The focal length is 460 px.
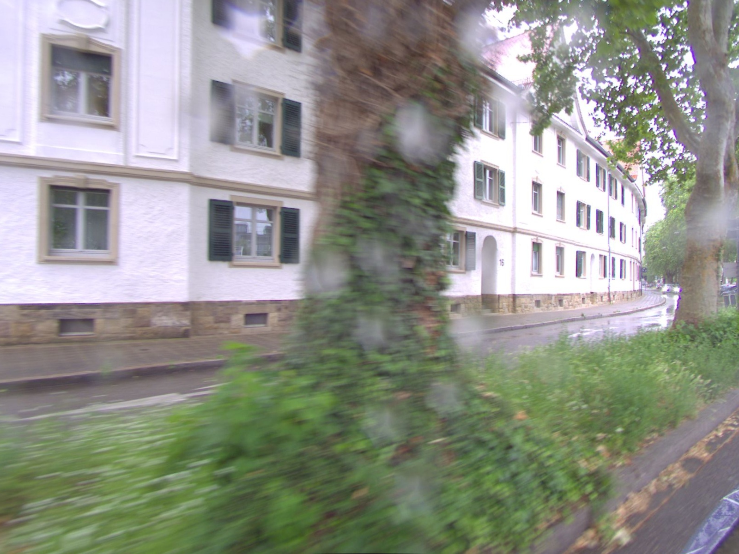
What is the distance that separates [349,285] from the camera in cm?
286

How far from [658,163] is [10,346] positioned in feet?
69.6

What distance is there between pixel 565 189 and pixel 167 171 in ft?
70.3

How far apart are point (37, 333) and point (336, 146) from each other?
9.91 meters

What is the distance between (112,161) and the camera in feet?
34.0

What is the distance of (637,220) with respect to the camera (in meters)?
42.3

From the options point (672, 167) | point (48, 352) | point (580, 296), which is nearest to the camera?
point (48, 352)

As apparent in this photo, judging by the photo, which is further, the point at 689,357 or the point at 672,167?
the point at 672,167

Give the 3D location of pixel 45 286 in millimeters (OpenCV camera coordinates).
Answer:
(-7006, 195, 9940)

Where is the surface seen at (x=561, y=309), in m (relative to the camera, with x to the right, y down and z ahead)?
(10.15, 1.64, 24.22)

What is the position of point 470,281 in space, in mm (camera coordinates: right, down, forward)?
(4129, 186, 18743)

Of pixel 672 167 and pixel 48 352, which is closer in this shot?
pixel 48 352

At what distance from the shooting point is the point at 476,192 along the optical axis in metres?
19.0

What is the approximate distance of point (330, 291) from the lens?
2.85 metres

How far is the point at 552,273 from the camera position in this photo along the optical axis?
24.2 meters

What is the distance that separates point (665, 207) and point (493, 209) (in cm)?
6194

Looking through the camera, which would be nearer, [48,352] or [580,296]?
[48,352]

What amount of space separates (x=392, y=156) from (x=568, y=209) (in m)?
25.6

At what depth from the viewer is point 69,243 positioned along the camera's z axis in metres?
10.6

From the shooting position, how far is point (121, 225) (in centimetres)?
1052

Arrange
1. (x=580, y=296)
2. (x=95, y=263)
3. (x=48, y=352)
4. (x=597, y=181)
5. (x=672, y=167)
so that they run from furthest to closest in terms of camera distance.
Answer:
(x=597, y=181), (x=580, y=296), (x=672, y=167), (x=95, y=263), (x=48, y=352)

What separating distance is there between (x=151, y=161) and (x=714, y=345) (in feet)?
37.7

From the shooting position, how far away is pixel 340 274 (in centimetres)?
283
